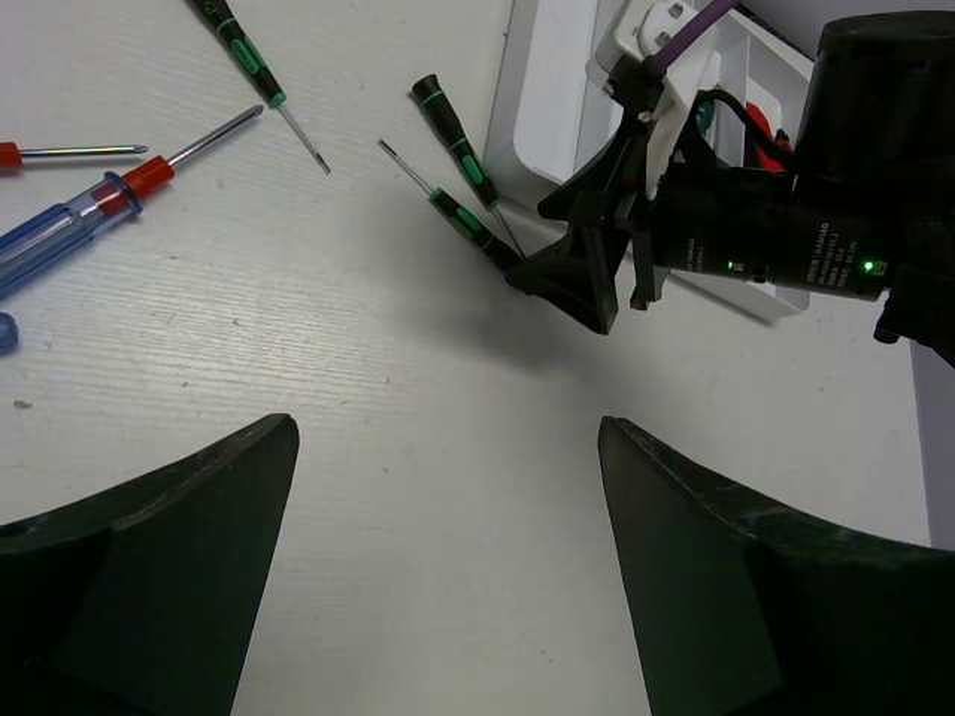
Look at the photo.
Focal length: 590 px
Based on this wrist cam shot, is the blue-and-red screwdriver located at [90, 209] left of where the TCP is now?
yep
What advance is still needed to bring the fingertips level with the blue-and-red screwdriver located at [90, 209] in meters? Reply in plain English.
Around 0.156 m to go.
